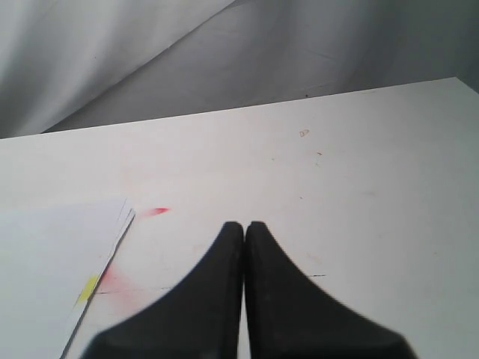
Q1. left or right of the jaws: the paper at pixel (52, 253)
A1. Left

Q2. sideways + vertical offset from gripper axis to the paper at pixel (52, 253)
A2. Left by 20.7 cm, then down by 16.5 cm

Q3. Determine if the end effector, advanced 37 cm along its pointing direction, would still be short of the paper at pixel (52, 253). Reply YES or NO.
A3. NO

